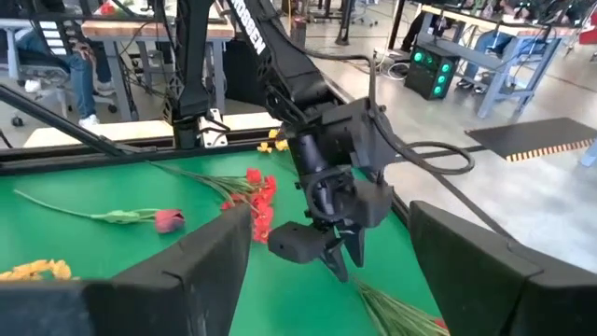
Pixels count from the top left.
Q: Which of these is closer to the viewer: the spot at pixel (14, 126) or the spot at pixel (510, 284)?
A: the spot at pixel (510, 284)
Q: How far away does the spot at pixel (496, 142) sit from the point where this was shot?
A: approx. 2.59 meters
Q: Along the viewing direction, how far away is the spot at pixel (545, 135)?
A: approx. 2.74 meters
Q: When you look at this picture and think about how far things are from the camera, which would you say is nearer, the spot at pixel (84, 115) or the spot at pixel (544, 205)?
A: the spot at pixel (544, 205)
